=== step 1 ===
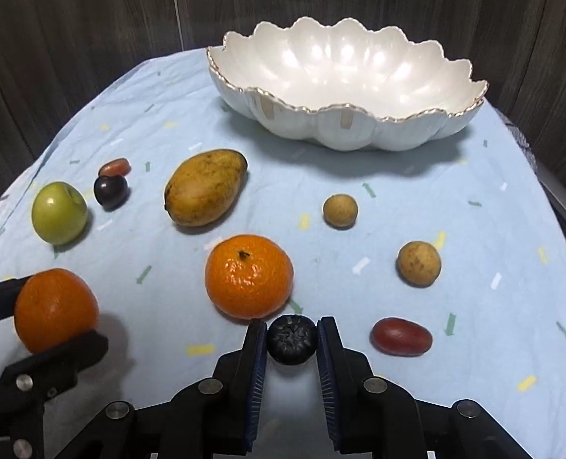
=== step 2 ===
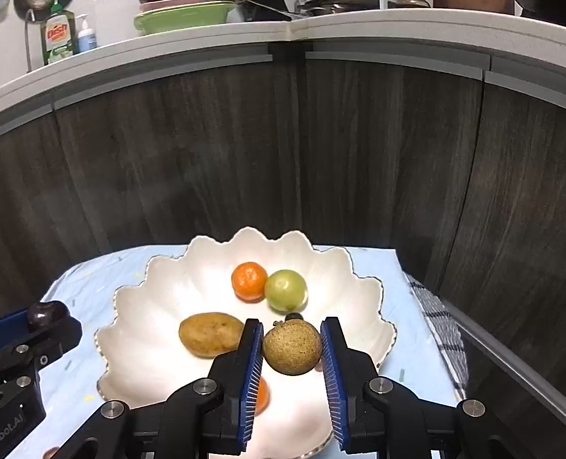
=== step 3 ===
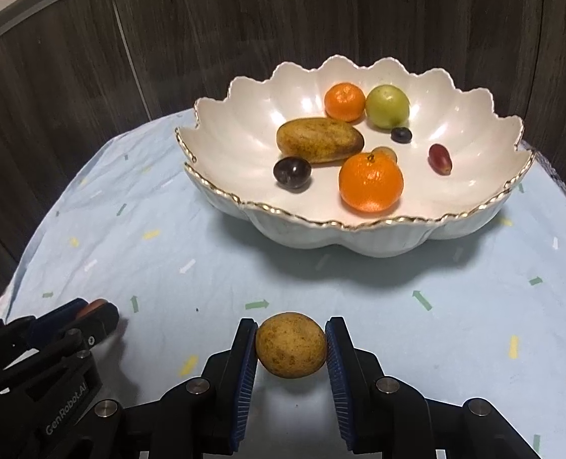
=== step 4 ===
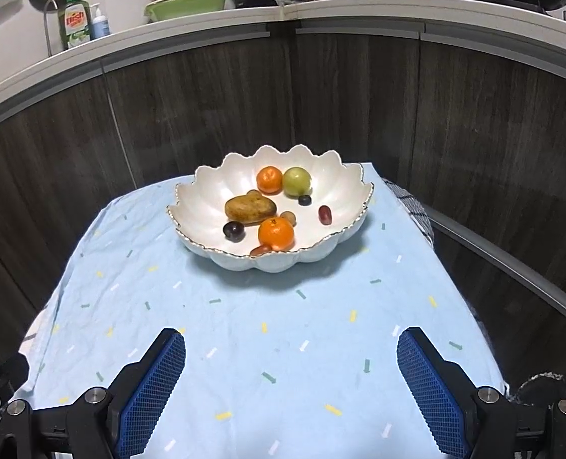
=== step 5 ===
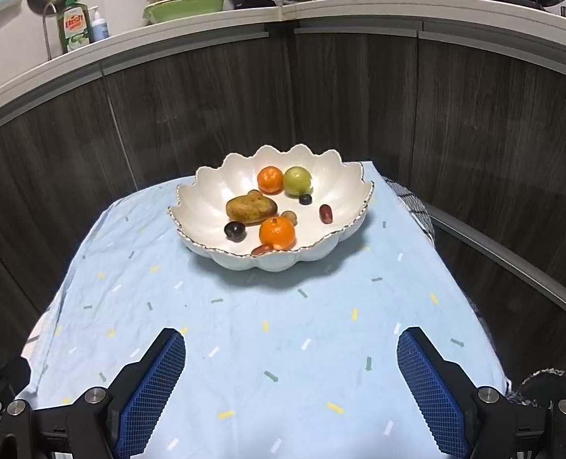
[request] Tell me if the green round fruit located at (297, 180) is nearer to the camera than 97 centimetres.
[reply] Yep.
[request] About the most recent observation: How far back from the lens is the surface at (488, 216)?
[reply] 44 centimetres.
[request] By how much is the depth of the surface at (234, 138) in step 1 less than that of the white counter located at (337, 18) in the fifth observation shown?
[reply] 24 centimetres.
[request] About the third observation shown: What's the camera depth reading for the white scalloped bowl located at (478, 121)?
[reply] 24 centimetres.
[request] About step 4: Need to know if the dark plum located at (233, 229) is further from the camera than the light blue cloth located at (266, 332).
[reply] Yep.
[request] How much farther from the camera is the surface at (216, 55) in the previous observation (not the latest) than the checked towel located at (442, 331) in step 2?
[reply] 30 centimetres.
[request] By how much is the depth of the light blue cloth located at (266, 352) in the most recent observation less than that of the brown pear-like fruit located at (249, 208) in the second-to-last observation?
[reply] 15 centimetres.
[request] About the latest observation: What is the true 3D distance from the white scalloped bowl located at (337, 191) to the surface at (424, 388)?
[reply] 42 centimetres.
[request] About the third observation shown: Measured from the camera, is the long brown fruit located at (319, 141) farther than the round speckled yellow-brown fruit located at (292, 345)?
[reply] Yep.
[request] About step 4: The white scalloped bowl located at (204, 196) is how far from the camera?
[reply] 50 centimetres.
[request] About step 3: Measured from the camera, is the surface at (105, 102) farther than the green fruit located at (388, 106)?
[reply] Yep.
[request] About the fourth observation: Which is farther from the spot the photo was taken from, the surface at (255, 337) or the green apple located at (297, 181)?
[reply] The green apple located at (297, 181).
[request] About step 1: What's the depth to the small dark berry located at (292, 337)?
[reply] 11 centimetres.
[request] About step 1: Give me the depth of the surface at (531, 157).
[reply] 28 centimetres.
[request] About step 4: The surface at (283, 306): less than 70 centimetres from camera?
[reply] Yep.
